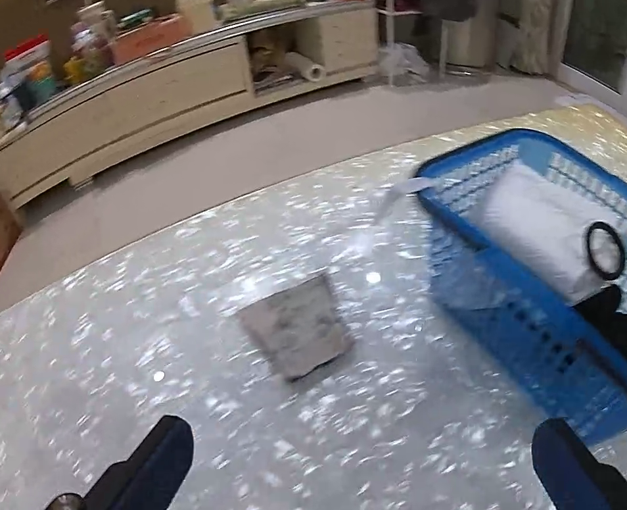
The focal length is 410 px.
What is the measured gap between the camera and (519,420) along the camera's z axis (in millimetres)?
282

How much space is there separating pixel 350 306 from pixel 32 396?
0.38 metres

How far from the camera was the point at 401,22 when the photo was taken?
5.672 ft

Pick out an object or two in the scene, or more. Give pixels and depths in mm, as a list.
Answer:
- blue basket (545, 380): 256 mm
- white towel (541, 237): 274 mm
- grey folded cloth (296, 326): 367 mm

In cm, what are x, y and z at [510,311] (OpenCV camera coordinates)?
(13.9, 3.8, 25.8)

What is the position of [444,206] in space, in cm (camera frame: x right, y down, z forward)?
(9.1, -3.5, 27.1)

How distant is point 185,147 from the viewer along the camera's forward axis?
5.089 ft

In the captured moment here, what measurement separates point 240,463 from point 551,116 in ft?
2.43

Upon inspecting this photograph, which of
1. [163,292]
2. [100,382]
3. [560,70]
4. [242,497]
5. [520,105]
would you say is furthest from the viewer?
[560,70]

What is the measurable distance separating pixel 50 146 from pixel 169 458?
5.344 feet

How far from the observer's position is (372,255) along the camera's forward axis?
0.43m

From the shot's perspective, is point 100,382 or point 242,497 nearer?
point 242,497

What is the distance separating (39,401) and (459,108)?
5.628ft

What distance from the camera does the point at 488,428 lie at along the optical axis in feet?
0.93

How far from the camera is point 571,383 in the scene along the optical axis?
0.23 metres

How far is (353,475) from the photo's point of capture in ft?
0.90

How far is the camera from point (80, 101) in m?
1.25

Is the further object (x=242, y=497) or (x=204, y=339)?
(x=204, y=339)
